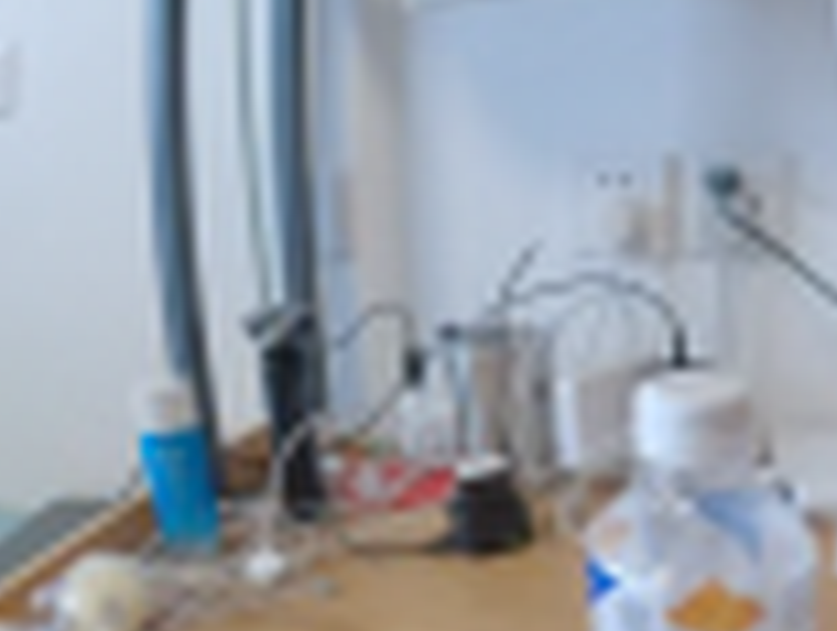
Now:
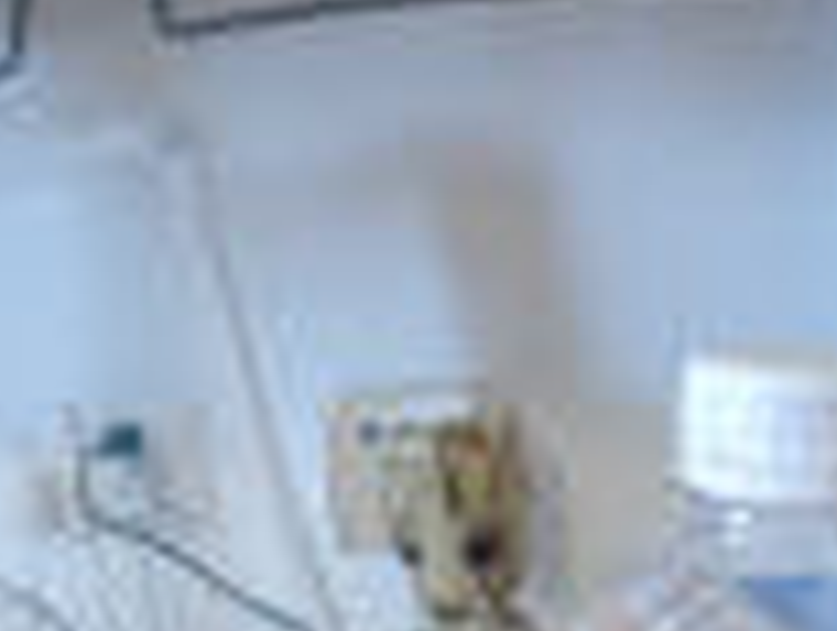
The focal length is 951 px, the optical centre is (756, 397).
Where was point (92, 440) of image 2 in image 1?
[692, 180]
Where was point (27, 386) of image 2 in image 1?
[628, 136]
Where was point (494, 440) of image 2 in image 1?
out of view
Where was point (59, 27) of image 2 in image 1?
out of view
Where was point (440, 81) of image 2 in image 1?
out of view
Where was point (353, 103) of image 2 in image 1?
out of view
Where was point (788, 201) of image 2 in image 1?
out of view
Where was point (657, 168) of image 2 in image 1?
out of view
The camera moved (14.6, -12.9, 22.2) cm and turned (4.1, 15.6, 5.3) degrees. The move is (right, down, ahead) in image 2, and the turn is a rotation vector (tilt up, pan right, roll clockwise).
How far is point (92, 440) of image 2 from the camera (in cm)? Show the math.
In image 1: (692, 180)
Lens distortion: too large to triangulate
Estimated depth ≈ 47.7 cm
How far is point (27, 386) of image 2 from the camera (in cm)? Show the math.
In image 1: (628, 136)
Lens distortion: too large to triangulate
Estimated depth ≈ 46.3 cm
